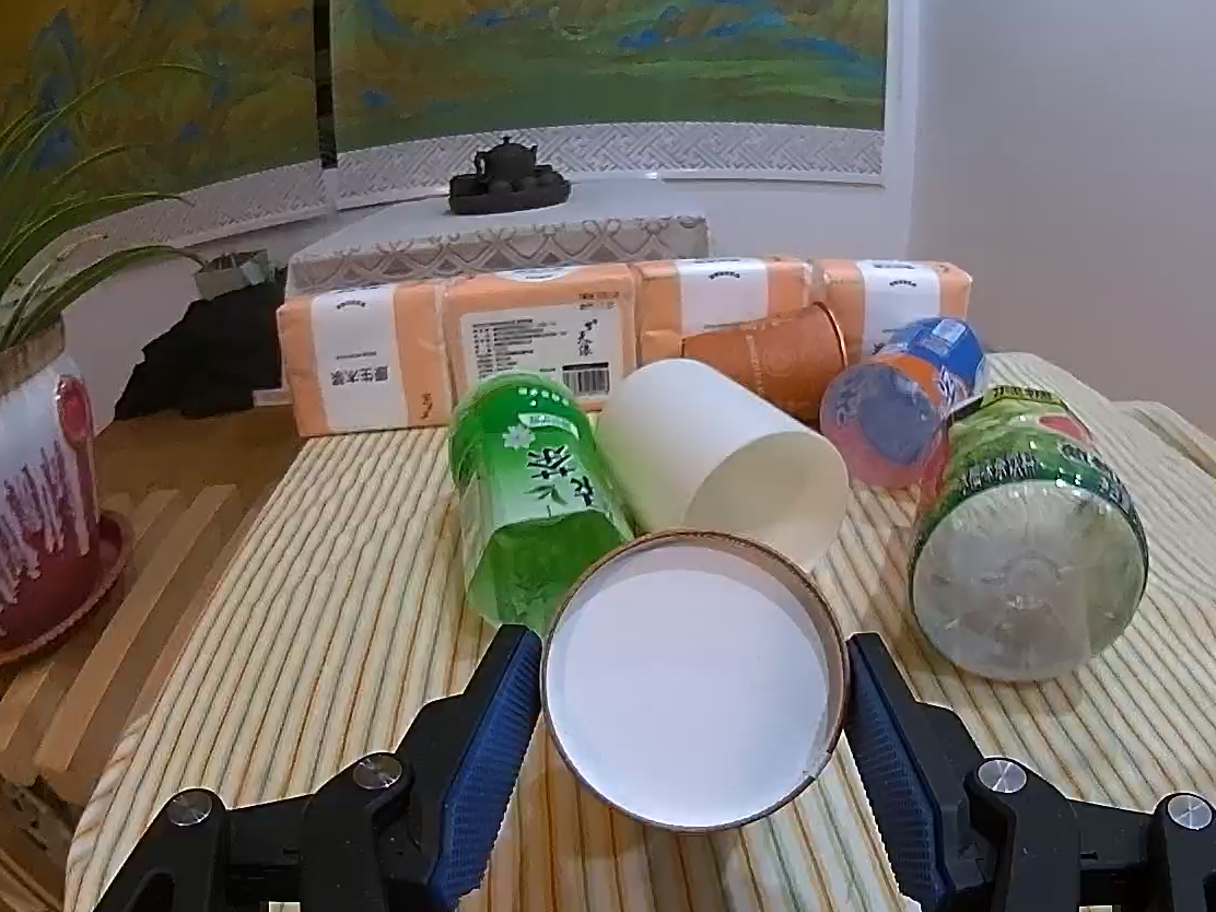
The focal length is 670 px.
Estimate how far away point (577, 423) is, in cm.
27.6
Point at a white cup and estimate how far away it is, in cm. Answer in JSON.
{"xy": [701, 454], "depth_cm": 22.9}
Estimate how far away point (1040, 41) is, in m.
1.049
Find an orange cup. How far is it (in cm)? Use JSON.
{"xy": [786, 361], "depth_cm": 36.0}
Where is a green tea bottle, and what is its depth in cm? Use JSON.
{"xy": [537, 499], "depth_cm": 21.8}
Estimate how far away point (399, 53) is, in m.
1.345
